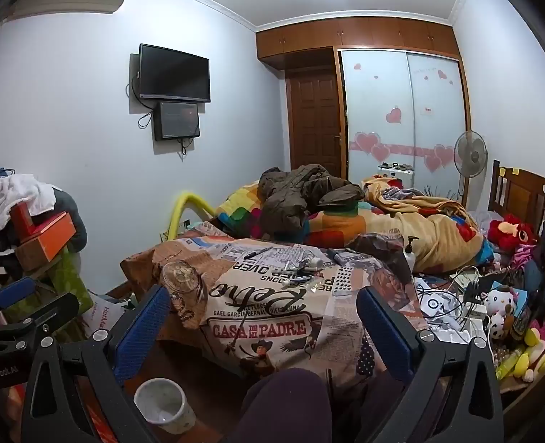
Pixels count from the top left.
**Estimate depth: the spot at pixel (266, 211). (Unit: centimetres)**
90.3 cm

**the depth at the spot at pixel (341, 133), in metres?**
2.281 m

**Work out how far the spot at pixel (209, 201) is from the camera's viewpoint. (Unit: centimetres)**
198.6 cm

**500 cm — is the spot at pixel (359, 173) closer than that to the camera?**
yes

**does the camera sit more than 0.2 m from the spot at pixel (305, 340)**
yes

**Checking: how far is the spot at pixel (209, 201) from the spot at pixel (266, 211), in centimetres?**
122.4 cm

